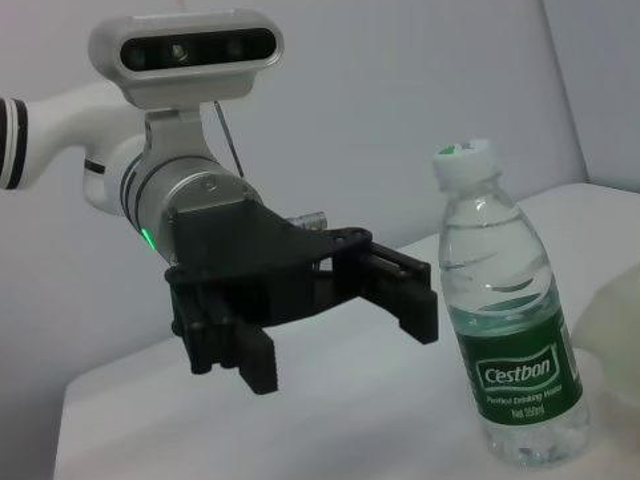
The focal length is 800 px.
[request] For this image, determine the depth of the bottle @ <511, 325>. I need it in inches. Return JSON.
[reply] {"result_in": 16.2}
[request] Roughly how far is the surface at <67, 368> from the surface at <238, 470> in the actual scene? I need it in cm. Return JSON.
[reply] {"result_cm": 36.2}
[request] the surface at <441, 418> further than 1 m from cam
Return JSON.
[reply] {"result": false}
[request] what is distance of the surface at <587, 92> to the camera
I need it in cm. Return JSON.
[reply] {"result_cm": 85.9}
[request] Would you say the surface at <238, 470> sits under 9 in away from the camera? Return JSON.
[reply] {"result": false}
